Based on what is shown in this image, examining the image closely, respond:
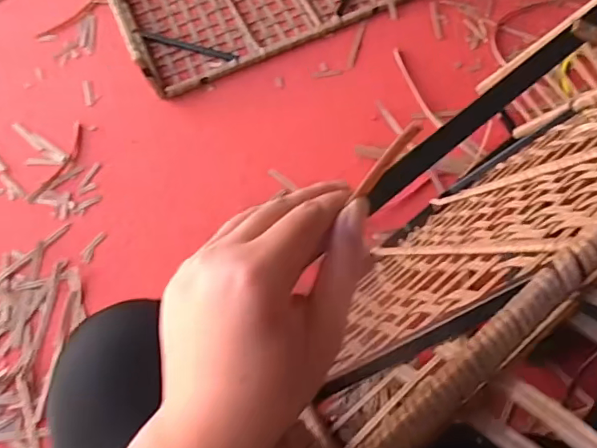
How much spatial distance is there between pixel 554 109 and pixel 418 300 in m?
0.567

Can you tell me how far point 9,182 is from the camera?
1091 mm

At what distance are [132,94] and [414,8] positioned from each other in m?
0.663

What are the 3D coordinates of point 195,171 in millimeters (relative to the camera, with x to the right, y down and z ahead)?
(-202, -110, 1050)

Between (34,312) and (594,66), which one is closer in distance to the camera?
(594,66)

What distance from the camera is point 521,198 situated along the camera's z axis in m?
0.583

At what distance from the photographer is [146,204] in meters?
1.028

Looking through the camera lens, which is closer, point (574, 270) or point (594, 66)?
point (574, 270)

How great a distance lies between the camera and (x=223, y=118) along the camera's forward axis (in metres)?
1.092

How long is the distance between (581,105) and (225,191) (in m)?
0.669

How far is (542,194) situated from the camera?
53.3 cm

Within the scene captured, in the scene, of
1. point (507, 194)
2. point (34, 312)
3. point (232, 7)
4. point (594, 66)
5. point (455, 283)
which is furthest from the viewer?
point (232, 7)

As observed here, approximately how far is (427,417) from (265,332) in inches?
4.82

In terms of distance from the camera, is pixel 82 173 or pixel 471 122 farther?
pixel 82 173

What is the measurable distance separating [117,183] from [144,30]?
1.256ft

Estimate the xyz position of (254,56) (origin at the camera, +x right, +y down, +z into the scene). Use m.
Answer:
(-0.094, -0.374, 1.122)

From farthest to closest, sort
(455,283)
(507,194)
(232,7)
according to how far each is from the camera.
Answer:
(232,7) → (507,194) → (455,283)

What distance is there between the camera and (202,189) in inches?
40.88

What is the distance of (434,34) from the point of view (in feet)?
3.603

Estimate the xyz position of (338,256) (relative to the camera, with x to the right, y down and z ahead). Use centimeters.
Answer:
(2.0, 1.4, 23.6)

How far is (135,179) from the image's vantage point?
1053 mm

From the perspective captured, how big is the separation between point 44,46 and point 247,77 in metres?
0.495

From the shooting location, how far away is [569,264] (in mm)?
298
